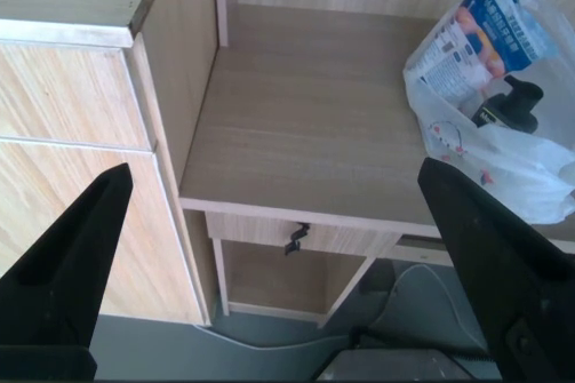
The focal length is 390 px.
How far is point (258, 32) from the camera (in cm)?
72.1
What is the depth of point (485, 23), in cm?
52.2
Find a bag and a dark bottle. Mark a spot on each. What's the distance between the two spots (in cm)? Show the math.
Bag: at (521, 137), depth ~ 43.6 cm
Dark bottle: at (504, 110), depth ~ 46.6 cm
Gap across the image ~ 3.8 cm
Depth gap = 46.6 - 43.6 = 3.0 cm
Distance = sqrt(gap across the image**2 + depth gap**2) = sqrt(3.8**2 + 3.0**2) = 4.8 cm
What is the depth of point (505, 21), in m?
0.501
